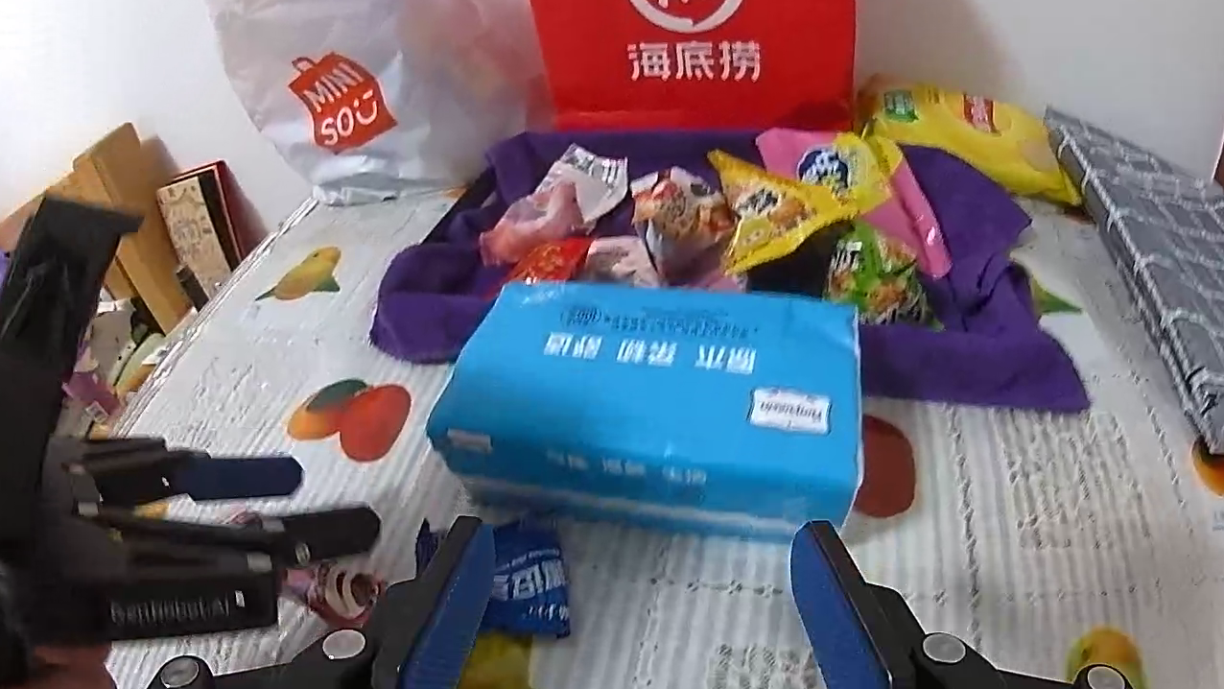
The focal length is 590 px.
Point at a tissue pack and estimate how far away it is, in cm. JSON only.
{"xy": [657, 397], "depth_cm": 19.9}
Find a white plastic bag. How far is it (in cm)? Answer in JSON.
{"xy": [322, 51], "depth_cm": 34.3}
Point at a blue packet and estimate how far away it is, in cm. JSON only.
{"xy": [528, 579], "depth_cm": 20.3}
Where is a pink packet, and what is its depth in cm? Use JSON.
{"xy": [333, 584], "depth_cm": 19.5}
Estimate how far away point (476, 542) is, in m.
0.104
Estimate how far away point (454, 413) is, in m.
0.208
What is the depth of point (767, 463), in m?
0.180
